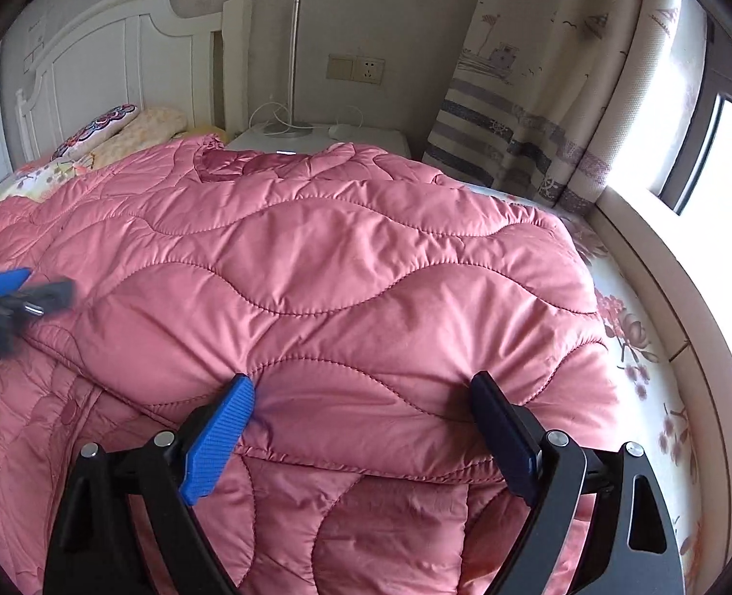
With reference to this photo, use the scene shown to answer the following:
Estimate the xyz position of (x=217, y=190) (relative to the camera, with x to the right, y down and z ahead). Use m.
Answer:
(-0.097, -0.071, 0.168)

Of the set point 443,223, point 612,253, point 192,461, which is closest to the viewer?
point 192,461

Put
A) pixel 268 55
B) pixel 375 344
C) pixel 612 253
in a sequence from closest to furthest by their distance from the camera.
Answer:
pixel 375 344
pixel 612 253
pixel 268 55

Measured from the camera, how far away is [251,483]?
0.088m

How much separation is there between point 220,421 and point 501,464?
3.64 inches

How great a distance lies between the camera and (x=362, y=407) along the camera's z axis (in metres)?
0.103

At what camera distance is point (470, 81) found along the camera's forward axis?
51.3cm

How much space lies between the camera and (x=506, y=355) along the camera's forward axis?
0.116 m

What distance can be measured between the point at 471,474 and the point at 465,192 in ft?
0.556

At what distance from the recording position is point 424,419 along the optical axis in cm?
10.3

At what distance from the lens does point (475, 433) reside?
100 mm

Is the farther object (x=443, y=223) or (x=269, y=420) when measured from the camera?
(x=443, y=223)

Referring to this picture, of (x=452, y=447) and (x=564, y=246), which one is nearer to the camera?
(x=452, y=447)

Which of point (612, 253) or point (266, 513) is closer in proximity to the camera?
point (266, 513)

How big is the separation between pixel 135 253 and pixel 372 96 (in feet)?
3.002

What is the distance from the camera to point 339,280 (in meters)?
0.131

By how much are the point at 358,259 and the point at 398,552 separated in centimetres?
12.4

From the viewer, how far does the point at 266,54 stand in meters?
0.670

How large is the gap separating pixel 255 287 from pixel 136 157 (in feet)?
0.977

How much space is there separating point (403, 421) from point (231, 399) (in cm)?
6.2

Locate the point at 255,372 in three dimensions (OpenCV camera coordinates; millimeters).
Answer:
(-45, 30, 112)

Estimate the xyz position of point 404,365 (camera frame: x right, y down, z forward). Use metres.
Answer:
(0.015, 0.026, 0.111)

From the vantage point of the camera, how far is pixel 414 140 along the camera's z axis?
0.893 metres
